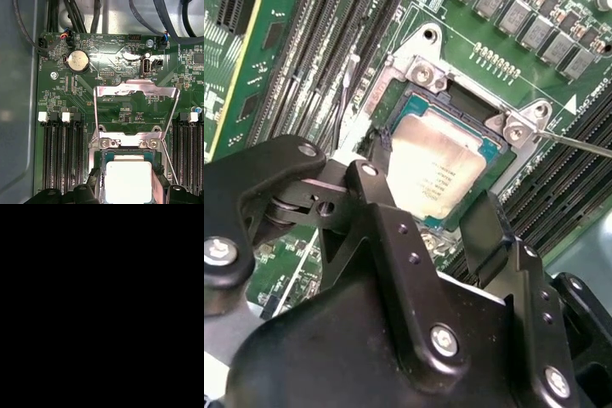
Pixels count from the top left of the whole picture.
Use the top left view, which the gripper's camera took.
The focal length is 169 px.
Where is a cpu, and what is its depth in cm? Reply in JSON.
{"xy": [127, 180], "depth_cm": 14.8}
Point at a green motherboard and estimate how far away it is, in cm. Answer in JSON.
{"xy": [121, 110], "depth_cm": 16.7}
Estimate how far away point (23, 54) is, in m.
0.141
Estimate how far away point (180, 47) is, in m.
0.172
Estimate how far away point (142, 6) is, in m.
0.186
